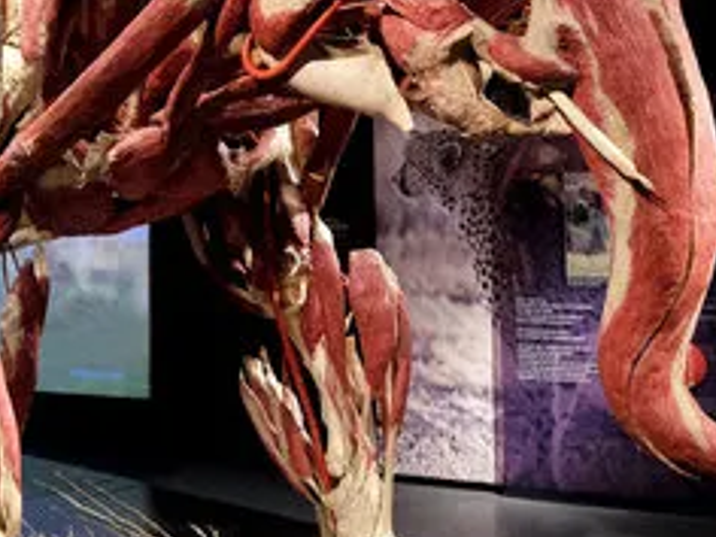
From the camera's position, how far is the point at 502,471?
590 cm

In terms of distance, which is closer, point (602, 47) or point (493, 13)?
point (602, 47)

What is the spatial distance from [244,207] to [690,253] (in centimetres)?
164

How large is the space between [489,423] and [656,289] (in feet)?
14.7

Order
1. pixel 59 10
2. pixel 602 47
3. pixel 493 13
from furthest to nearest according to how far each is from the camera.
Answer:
pixel 59 10 → pixel 493 13 → pixel 602 47

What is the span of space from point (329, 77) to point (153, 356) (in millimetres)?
4981

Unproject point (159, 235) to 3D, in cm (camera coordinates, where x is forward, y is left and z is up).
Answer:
(653, 121, 20)

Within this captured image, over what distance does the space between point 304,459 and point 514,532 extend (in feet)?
7.64

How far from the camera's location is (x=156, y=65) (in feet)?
6.68

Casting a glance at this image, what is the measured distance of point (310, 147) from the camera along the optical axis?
294 cm

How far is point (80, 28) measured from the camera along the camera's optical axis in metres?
2.34

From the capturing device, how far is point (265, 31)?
1862mm

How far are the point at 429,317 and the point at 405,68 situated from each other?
4.19 meters

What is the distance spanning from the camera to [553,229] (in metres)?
5.75

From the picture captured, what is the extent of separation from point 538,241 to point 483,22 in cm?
415

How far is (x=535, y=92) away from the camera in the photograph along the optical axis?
158 cm

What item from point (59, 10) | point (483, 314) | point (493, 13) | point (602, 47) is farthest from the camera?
point (483, 314)

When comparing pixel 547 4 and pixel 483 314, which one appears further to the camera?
pixel 483 314

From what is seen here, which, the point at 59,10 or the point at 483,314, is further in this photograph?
the point at 483,314

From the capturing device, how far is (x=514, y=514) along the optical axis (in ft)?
18.0

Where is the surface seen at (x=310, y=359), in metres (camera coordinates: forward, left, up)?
(3.02, 0.14, -0.24)

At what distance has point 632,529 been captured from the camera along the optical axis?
529 centimetres

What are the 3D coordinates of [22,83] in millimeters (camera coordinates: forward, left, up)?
(2215, 711, 393)
